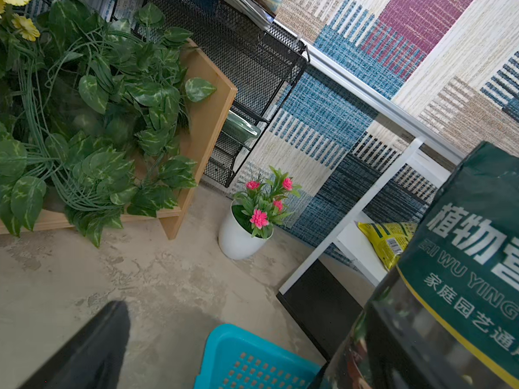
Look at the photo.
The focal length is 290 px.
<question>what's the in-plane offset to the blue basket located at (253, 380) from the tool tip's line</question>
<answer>0.4 cm to the right; 29.8 cm down</answer>
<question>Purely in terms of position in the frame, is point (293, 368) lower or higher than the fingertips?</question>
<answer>lower</answer>
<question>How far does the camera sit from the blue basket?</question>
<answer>34.7 cm</answer>
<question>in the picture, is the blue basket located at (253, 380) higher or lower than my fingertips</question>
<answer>lower</answer>
